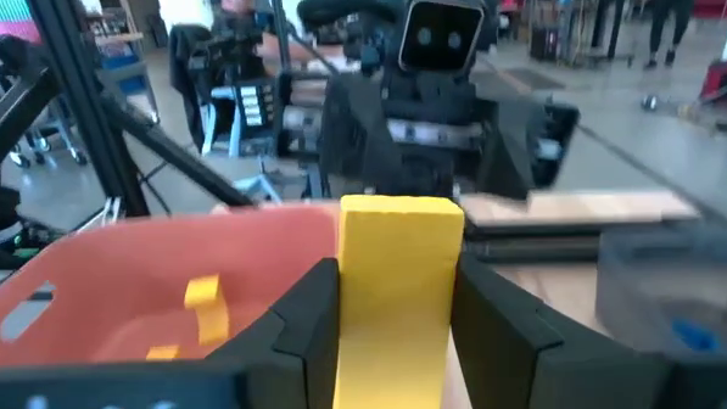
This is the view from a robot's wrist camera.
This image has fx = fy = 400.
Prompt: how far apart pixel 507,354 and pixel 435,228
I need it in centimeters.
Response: 3

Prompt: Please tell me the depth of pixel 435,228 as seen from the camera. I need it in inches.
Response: 4

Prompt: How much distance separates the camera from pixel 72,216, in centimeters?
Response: 246

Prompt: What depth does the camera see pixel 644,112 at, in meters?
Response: 3.49

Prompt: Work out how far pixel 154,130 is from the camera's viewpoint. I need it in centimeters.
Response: 44

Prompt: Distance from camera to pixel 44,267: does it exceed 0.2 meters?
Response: yes

